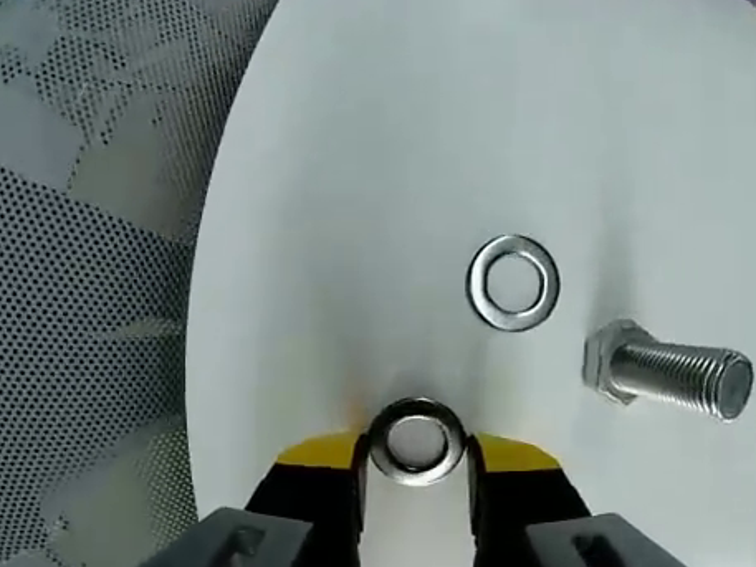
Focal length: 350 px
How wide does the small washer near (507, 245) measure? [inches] 1.5
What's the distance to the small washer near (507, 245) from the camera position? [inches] 5.1
